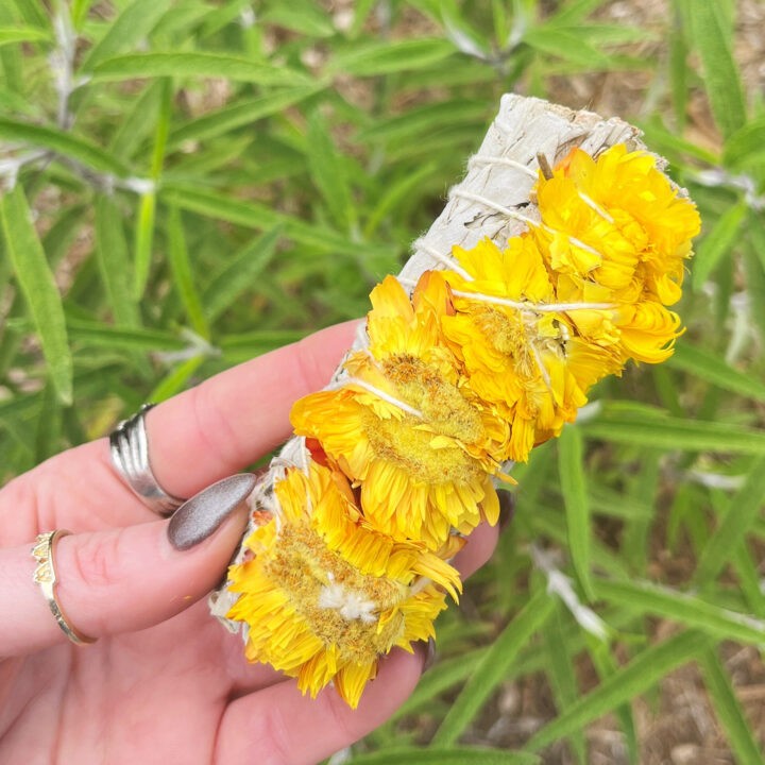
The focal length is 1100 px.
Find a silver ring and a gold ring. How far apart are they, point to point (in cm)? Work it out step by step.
Silver ring: pixel (139, 463), depth ≈ 21.5 cm
Gold ring: pixel (51, 581), depth ≈ 18.1 cm
Difference across the image ≈ 1.8 cm
Depth difference = 21.5 - 18.1 = 3.4 cm
Distance = √(difference across the image² + depth difference²) = √(1.8² + 3.4²) = 3.8 cm
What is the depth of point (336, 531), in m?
0.17
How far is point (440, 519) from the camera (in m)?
0.18
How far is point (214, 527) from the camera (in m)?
0.19
